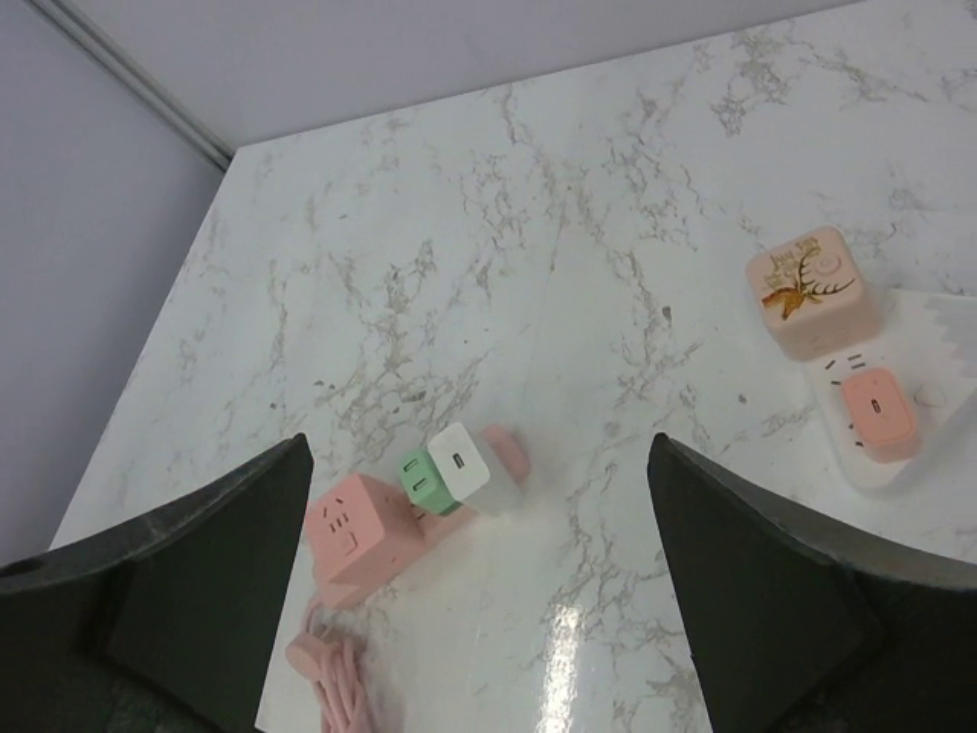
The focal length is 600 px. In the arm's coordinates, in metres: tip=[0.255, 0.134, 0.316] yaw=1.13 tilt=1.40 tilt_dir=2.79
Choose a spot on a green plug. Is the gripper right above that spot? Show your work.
Green plug: at (422, 481)
Going straight down, the gripper lands at: (690, 604)
Error right in the picture ≈ -0.162 m
Error up in the picture ≈ 0.086 m
Picture right, in the arm's axes = (cos(yaw), sin(yaw)) = (cos(1.13), sin(1.13)) = (0.427, 0.904)
Picture up, in the arm's axes = (-sin(yaw), cos(yaw)) = (-0.904, 0.427)
Move = error right × picture right + error up × picture up = -0.162 × (0.427, 0.904) + 0.086 × (-0.904, 0.427) = (-0.147, -0.110) m
New position = tip + move = (0.255, 0.134) + (-0.147, -0.110) = (0.108, 0.024) m
Length of the move = √((-0.147)² + (-0.110)²) = 0.184 m
Lined up (within 0.02 m)? 0.184 ≥ 0.02, so no
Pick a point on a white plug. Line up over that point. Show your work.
White plug: at (473, 472)
Going straight down, the gripper lands at: (690, 604)
Error right in the picture ≈ -0.115 m
Error up in the picture ≈ 0.083 m
Picture right, in the arm's axes = (cos(yaw), sin(yaw)) = (cos(1.13), sin(1.13)) = (0.427, 0.904)
Picture up, in the arm's axes = (-sin(yaw), cos(yaw)) = (-0.904, 0.427)
Move = error right × picture right + error up × picture up = -0.115 × (0.427, 0.904) + 0.083 × (-0.904, 0.427) = (-0.124, -0.069) m
New position = tip + move = (0.255, 0.134) + (-0.124, -0.069) = (0.131, 0.065) m
Length of the move = √((-0.124)² + (-0.069)²) = 0.142 m
Lined up before moving (within 0.02 m)? 0.142 ≥ 0.02, so no
